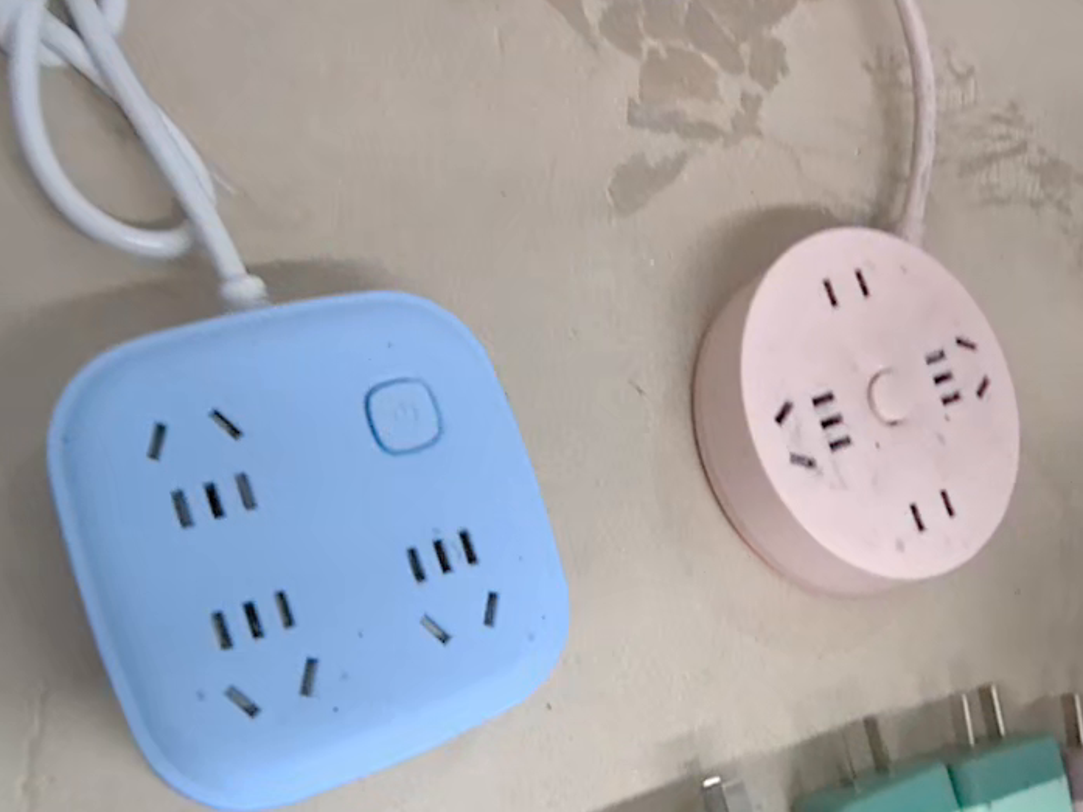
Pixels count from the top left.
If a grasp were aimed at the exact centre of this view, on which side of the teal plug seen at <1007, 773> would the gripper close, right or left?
Left.
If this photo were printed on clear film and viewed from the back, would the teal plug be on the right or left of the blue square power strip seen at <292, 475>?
Left.
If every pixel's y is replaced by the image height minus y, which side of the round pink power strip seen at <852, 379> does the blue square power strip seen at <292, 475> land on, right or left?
Left.
